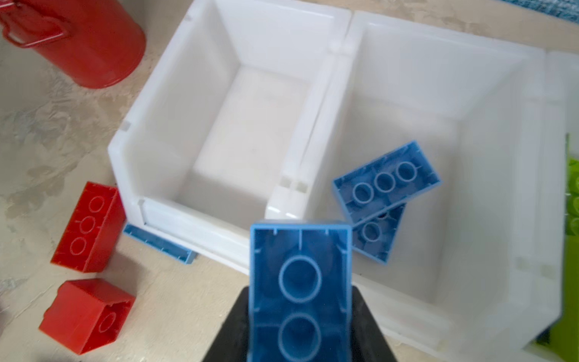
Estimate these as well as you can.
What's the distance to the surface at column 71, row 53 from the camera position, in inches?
The surface at column 71, row 53 sits 9.3 inches from the camera.
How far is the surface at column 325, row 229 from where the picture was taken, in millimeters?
The camera is separated from the surface at column 325, row 229 by 85 millimeters.
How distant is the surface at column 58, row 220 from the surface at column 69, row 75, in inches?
A straight line from the surface at column 69, row 75 to the surface at column 58, row 220 would be 5.5 inches long.
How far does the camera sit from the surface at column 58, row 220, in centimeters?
The depth of the surface at column 58, row 220 is 24.6 centimeters.
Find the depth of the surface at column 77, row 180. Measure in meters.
The depth of the surface at column 77, row 180 is 0.255 meters.
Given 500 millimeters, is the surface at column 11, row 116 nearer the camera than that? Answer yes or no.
Yes
